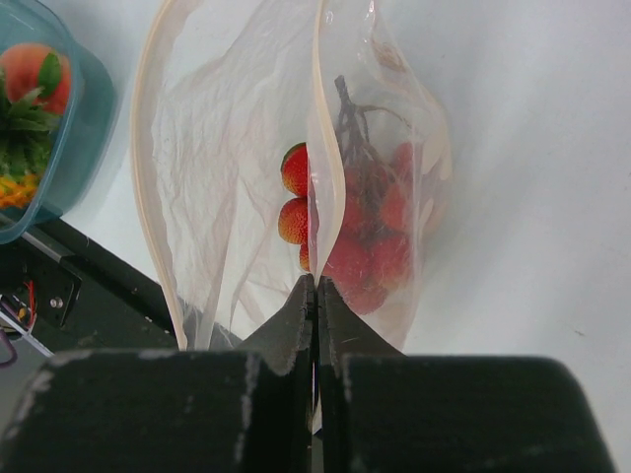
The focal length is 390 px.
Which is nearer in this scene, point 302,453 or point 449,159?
point 302,453

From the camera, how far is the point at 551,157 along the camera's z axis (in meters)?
0.30

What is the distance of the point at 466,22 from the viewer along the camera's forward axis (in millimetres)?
313

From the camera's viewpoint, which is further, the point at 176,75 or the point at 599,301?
the point at 176,75

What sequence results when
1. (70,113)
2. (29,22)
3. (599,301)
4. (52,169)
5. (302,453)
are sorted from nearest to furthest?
(302,453), (599,301), (70,113), (52,169), (29,22)

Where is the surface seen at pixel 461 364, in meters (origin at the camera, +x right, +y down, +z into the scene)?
(0.013, 0.011, 0.034)

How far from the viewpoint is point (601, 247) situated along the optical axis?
0.29m

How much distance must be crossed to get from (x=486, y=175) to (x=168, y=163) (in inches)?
11.65

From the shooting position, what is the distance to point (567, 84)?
29.2 centimetres

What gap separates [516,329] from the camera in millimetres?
313

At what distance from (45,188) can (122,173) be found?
76 millimetres

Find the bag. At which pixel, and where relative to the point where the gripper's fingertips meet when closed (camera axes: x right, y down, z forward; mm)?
(228, 148), offset (-88, -102, 237)

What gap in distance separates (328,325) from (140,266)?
0.40m

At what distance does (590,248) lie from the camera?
0.29 meters

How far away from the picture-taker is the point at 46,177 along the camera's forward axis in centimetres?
38.4

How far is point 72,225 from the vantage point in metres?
0.47

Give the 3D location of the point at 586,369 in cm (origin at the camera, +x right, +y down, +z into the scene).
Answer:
(21.1, 10.7, 29.7)

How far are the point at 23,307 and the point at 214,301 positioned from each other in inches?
11.69

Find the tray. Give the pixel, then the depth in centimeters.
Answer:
(59, 148), 37.4 centimeters
